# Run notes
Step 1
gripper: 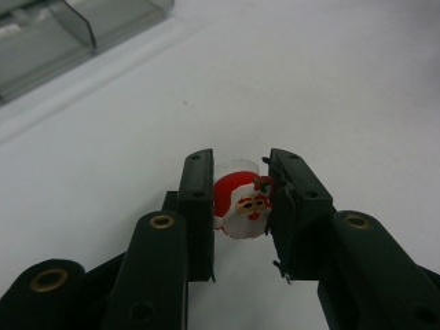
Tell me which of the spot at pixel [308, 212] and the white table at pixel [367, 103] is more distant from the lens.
The white table at pixel [367, 103].
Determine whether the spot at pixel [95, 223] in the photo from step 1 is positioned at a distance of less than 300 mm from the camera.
Yes.
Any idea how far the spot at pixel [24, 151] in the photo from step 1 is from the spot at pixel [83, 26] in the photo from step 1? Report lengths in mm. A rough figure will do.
83 mm.
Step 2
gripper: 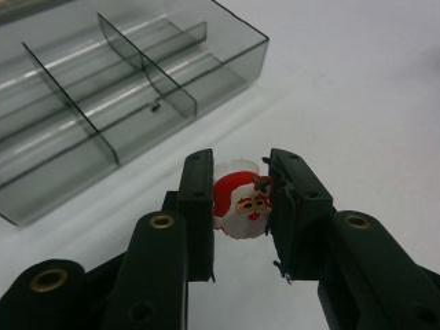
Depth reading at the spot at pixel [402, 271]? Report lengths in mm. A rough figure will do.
55 mm.
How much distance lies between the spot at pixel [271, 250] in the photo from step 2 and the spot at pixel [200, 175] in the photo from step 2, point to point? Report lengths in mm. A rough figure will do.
100 mm.
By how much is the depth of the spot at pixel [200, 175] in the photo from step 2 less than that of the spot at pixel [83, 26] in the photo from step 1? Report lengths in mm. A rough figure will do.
92 mm.
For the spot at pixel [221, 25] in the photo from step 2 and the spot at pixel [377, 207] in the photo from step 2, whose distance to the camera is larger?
The spot at pixel [221, 25] in the photo from step 2.
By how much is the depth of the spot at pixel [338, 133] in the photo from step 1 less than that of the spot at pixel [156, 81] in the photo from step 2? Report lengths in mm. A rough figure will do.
48 mm.
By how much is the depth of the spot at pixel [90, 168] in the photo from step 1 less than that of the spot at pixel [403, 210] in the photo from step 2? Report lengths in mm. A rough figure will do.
39 mm.
